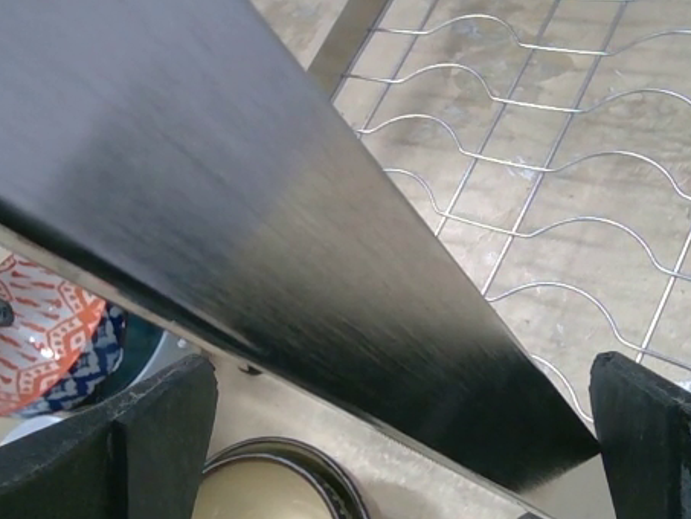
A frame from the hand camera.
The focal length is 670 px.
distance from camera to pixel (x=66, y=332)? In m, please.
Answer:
Roughly 0.449 m from the viewpoint.
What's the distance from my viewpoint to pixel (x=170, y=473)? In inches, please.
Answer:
I'd say 4.8 in.
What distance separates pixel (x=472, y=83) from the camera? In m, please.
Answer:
Looks like 0.452 m.
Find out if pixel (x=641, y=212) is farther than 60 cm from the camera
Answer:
no
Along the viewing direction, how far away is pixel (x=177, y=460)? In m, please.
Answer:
Pixel (x=177, y=460) sits about 0.127 m away.
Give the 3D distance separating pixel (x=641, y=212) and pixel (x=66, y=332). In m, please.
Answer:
approx 0.365 m
